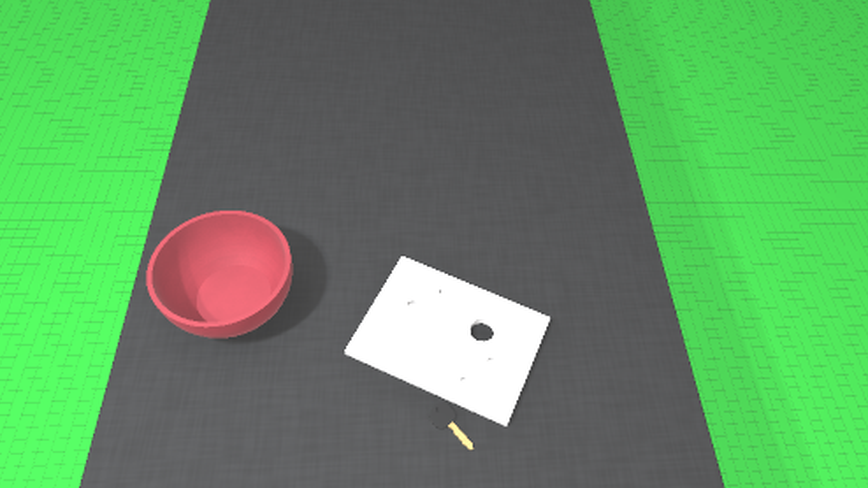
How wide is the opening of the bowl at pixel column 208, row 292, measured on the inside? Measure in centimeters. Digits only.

11

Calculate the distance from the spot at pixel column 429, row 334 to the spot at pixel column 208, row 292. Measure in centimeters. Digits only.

22

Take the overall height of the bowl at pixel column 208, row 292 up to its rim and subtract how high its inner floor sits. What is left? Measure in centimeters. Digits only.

6

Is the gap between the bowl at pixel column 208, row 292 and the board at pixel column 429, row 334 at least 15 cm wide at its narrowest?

nope

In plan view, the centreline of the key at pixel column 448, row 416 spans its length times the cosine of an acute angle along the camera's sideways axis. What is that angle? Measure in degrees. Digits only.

49

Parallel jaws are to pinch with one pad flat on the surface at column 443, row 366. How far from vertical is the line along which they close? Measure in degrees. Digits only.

0

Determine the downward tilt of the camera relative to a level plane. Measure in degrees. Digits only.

56

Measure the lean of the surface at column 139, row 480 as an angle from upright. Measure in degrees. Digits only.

90

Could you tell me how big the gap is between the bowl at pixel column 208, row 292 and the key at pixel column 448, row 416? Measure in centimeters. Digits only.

17

